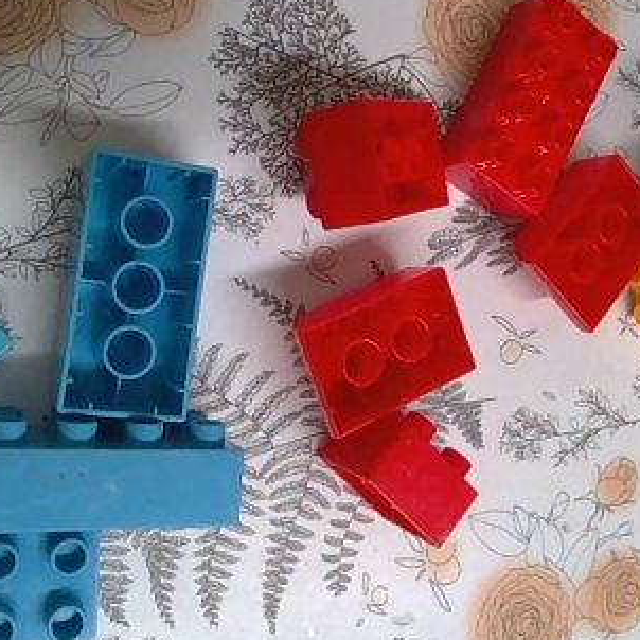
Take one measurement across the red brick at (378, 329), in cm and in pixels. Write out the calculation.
Real size ≈ 3.4 cm
Opposite edges: (361, 289), (408, 400)
Apparent size = √((408 − 361)² + (400 − 289)²) = 121 px
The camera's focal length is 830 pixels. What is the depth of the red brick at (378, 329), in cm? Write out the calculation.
Distance = focal length × real size ÷ apparent size = 830 × 3.4 ÷ 121 = 23.3 cm
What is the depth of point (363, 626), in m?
0.250
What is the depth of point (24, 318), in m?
0.213
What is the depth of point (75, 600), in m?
0.198
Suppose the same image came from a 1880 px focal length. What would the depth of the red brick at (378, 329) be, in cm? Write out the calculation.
Distance = focal length × real size ÷ apparent size = 1880 × 3.4 ÷ 121 = 52.8 cm
